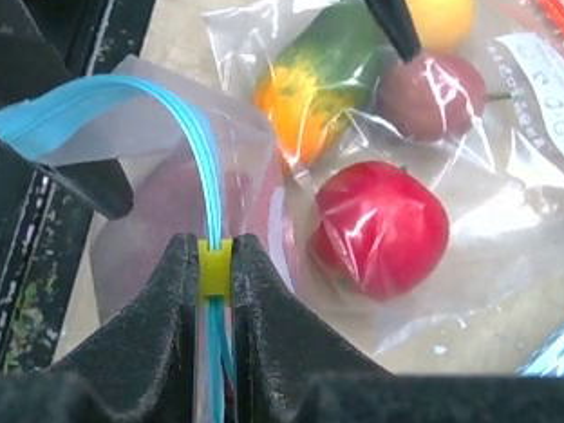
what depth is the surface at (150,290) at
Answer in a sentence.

The camera sees the surface at (150,290) at a depth of 11 centimetres.

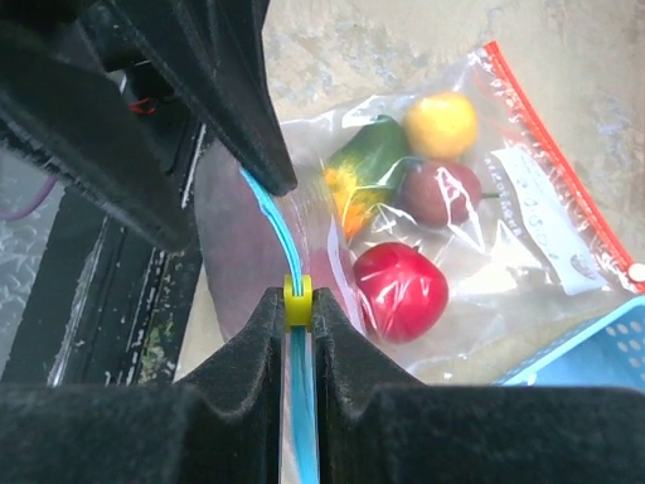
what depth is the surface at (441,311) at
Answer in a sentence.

The camera sees the surface at (441,311) at a depth of 39 centimetres.

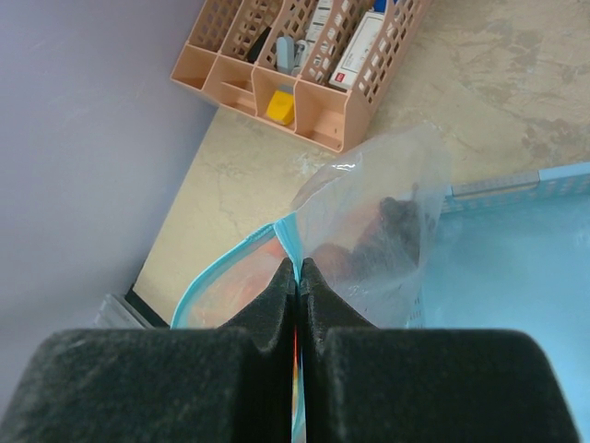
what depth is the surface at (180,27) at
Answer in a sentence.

The camera sees the surface at (180,27) at a depth of 58 centimetres.

